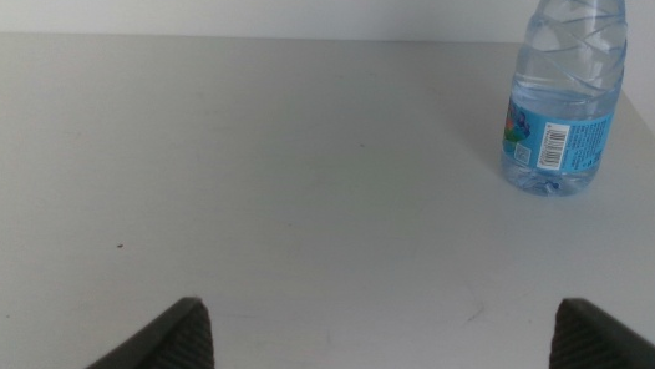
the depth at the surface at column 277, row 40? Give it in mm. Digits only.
635

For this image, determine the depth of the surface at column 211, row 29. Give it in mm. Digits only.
639

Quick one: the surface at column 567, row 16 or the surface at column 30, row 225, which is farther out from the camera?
surface at column 30, row 225

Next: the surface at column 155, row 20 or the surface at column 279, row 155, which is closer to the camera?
surface at column 279, row 155

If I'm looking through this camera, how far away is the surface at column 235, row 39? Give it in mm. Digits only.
639

